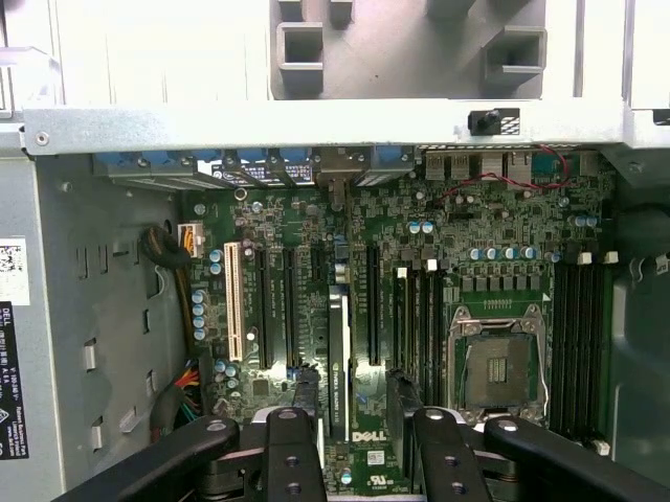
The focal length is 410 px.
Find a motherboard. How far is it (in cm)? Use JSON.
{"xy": [450, 279], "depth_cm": 31.2}
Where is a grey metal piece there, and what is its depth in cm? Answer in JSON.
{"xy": [298, 39], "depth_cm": 27.5}
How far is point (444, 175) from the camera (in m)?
0.29
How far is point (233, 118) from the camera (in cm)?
15.1
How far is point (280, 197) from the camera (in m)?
0.30
